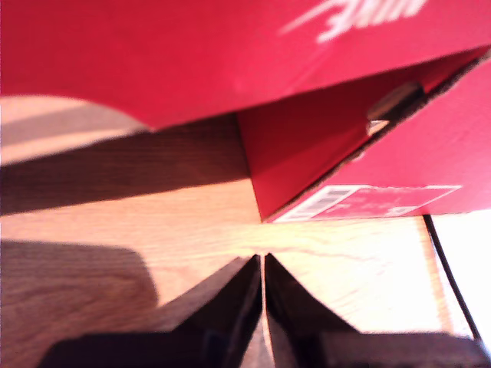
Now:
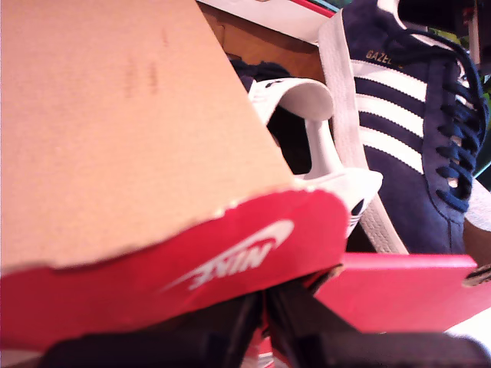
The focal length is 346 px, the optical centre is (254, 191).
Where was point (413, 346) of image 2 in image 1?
on the gripper
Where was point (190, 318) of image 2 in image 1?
on the gripper
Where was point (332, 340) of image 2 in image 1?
on the gripper
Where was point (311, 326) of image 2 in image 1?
on the gripper
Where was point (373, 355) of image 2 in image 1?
on the gripper
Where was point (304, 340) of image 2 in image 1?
on the gripper
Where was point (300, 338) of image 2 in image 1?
on the gripper
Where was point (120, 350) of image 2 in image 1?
on the gripper
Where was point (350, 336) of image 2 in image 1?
on the gripper
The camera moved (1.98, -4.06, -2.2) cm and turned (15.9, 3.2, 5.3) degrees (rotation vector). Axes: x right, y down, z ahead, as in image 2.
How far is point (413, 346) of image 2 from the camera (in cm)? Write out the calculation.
Match in image 1: it moves with the camera, so can't triangulate
Estimated depth ~ 5.4 cm
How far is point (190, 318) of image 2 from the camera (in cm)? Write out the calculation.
Match in image 1: it moves with the camera, so can't triangulate
Estimated depth ~ 8.5 cm
